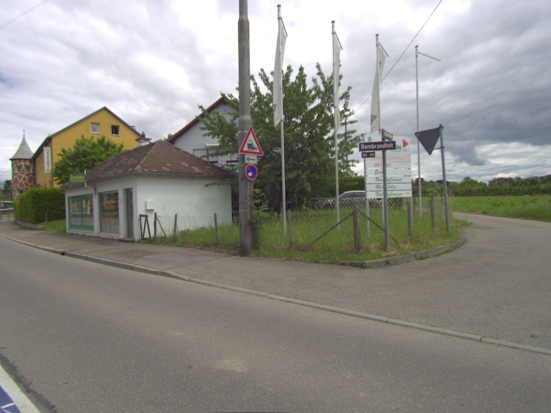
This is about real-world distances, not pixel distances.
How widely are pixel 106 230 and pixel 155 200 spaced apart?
4266 millimetres

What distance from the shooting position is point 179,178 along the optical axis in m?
14.5

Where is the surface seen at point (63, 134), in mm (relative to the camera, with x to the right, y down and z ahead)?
(-21233, -7042, 33059)

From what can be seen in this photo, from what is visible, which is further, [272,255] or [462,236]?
[462,236]

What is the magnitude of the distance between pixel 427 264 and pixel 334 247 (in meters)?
1.96

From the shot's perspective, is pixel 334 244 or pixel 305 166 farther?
pixel 305 166

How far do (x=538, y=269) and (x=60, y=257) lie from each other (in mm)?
12748

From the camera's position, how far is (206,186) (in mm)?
15096

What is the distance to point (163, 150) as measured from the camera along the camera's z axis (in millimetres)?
15655

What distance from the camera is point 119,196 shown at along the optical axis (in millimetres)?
17239

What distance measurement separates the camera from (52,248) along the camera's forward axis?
12.8m

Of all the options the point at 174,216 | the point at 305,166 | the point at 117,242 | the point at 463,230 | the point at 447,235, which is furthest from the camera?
the point at 305,166

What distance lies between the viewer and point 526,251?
8175 mm

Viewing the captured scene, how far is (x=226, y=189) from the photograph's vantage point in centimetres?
1646

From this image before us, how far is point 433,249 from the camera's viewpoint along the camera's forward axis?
795 centimetres

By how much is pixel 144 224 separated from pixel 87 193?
5.92m

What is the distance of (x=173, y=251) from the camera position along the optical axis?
10317 mm

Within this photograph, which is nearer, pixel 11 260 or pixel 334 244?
pixel 334 244

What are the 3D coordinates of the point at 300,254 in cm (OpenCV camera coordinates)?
(59, 112, 828)

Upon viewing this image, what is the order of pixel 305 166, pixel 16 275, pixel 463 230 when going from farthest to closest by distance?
pixel 305 166 → pixel 463 230 → pixel 16 275

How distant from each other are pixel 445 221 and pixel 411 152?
285cm

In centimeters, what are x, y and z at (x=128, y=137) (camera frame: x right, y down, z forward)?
(-1645, -747, 3729)

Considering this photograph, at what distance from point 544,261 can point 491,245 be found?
189 cm
